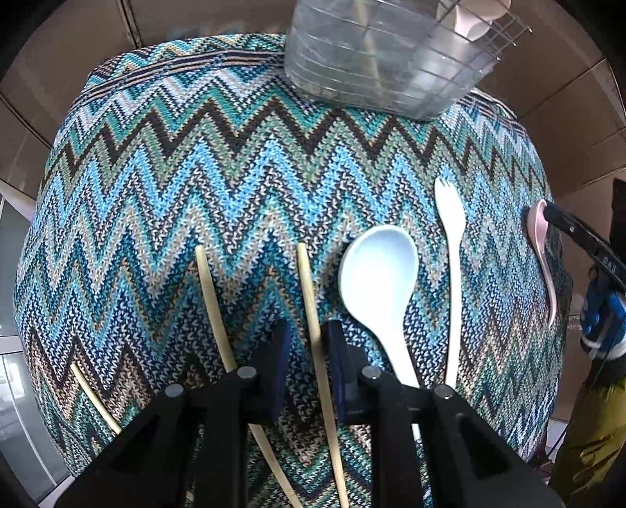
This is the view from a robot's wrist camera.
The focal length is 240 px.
**How far is pixel (191, 215) from me, looking through this camera? Roughly is fine. Reply in plain English.**
The distance between the lens and pixel (191, 215) is 12 cm.

**Please verify whether the lens is less than 4.6 cm from pixel (151, 280). True or false?**
False

**Please report the distance between the lens and pixel (364, 247). Roughly is fine. Reply in plain English.**
The estimated depth of pixel (364, 247) from the camera is 11 cm.

**What depth would a depth sensor at the camera report for pixel (300, 408)? Roughly is fine. Reply in plain English.**
Measured from the camera, pixel (300, 408) is 11 cm away.

**i need the depth for pixel (129, 263)
Roughly is fine. Reply in plain English.**
Along the camera's viewing axis, pixel (129, 263) is 11 cm out.

**What is the depth value of pixel (353, 72)? Roughly is fine. Reply in plain English.**
Measured from the camera, pixel (353, 72) is 11 cm away.

